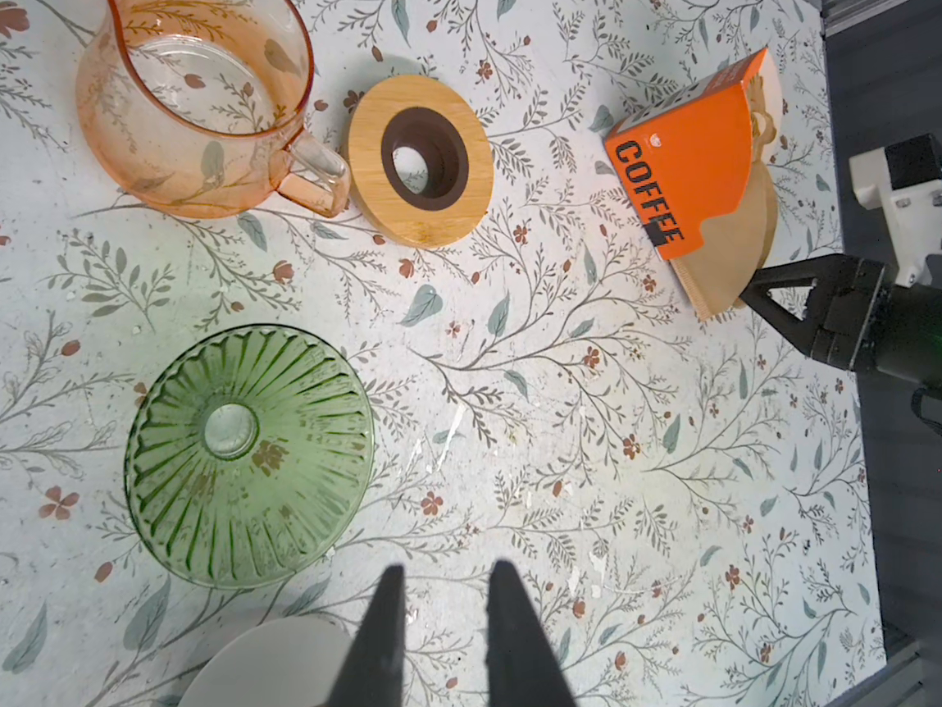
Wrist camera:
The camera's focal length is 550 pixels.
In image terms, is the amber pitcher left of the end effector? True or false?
true

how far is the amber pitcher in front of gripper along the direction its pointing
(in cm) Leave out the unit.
25.5

